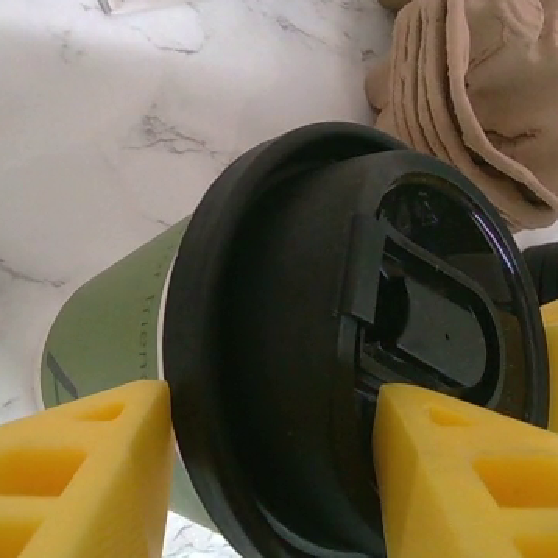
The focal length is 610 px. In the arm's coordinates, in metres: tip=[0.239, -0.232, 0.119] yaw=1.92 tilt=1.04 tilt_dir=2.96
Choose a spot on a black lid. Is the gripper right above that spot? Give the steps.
Black lid: at (343, 267)
Spot straight below the gripper: (276, 415)
Gap right in the image ≈ 0.000 m
Gap up in the image ≈ 0.021 m
Image right, in the arm's axes = (cos(yaw), sin(yaw)) = (cos(1.92), sin(1.92)) = (-0.342, 0.940)
Image up, in the arm's axes = (-sin(yaw), cos(yaw)) = (-0.940, -0.342)
Move = gap right · image right + gap up · image up = 0.000 · (-0.342, 0.940) + 0.021 · (-0.940, -0.342) = (-0.020, -0.007) m
Goal = tip + move = (0.239, -0.232) + (-0.020, -0.007) = (0.219, -0.239) m
Length of the move = √((-0.020)² + (-0.007)²) = 0.021 m
Lined up (within 0.02 m)? 0.021 ≥ 0.02, so no
